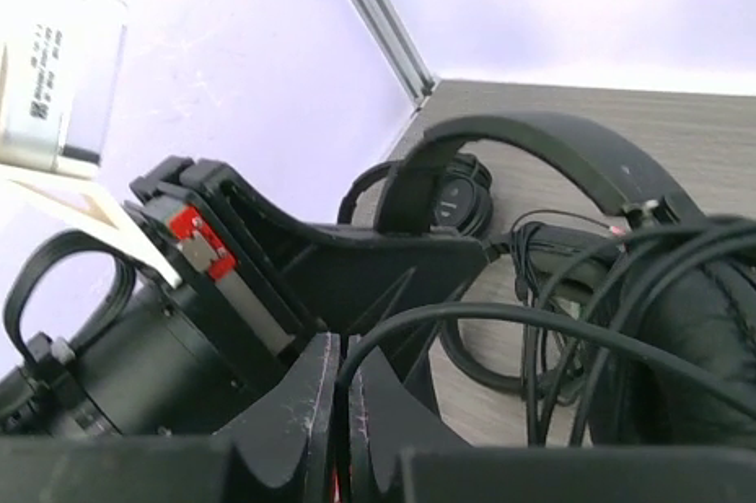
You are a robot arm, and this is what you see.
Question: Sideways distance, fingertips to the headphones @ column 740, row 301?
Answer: Right 0.073 metres

